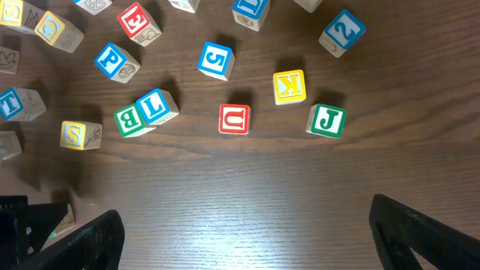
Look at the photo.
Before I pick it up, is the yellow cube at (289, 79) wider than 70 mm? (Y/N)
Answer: N.
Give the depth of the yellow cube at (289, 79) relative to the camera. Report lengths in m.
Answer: 0.244 m.
